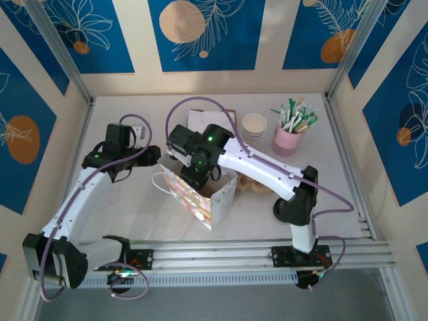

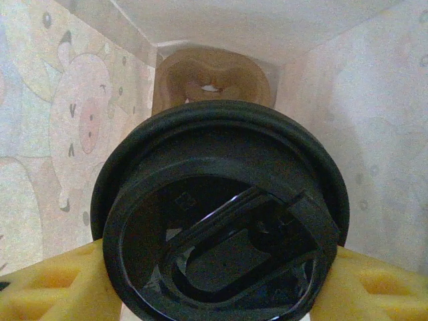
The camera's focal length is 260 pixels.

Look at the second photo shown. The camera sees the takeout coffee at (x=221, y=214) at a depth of three inches.
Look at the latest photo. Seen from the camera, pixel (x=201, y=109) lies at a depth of three inches.
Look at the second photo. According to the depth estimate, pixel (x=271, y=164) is three inches from the camera.
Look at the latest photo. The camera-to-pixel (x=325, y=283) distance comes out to three inches.
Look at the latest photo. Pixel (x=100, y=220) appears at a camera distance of four inches.
